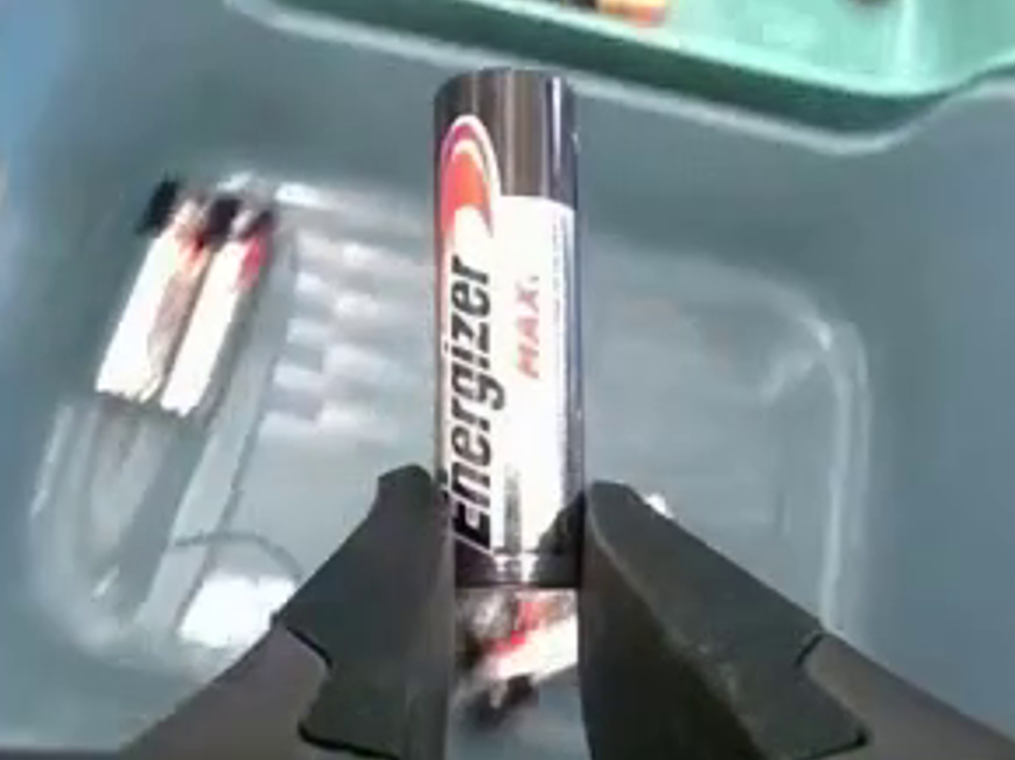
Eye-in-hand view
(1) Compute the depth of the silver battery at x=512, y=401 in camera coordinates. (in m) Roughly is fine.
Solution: roughly 0.11 m
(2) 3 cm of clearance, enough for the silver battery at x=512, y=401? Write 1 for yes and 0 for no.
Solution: 1
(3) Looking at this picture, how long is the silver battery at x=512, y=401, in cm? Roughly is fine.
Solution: roughly 5 cm
